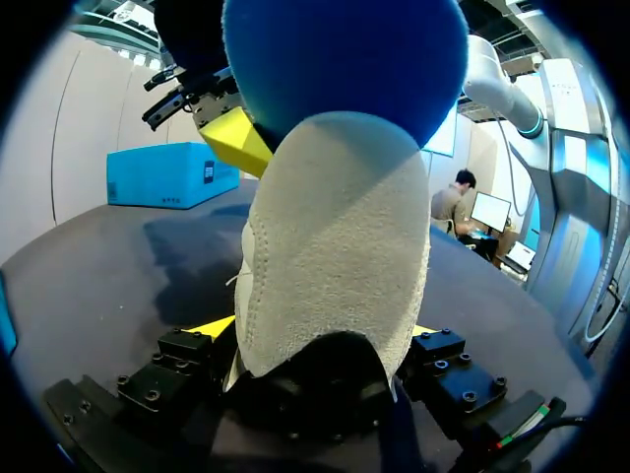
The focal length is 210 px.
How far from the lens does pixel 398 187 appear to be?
0.176 feet

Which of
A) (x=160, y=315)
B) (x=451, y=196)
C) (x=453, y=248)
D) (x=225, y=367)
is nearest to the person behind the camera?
(x=225, y=367)

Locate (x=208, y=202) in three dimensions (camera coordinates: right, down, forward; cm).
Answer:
(-25.2, -9.4, 45.1)

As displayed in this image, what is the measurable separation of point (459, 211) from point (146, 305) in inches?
83.75

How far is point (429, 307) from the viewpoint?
0.179 metres

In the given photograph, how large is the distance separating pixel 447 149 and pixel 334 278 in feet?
6.080

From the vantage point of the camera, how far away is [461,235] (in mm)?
1640

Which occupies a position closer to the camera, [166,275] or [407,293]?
[407,293]

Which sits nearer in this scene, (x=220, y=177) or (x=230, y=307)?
(x=230, y=307)

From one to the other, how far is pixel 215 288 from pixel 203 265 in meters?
0.044

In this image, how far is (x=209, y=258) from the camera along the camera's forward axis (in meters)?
0.213

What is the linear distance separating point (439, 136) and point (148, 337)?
1.950 metres

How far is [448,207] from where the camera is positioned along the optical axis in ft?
5.427

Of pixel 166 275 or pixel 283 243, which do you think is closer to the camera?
pixel 283 243

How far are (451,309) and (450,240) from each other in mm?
319

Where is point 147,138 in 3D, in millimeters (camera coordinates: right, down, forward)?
(-1899, -1183, 1595)

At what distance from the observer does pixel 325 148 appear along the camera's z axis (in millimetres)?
54

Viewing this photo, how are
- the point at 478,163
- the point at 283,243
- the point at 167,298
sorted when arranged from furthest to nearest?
the point at 478,163 > the point at 167,298 > the point at 283,243

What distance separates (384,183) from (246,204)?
457mm

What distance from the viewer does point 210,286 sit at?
170 millimetres

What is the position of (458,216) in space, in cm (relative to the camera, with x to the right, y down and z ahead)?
(136.3, -23.7, 159.9)

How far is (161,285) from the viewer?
0.499 ft

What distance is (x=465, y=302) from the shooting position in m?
0.189
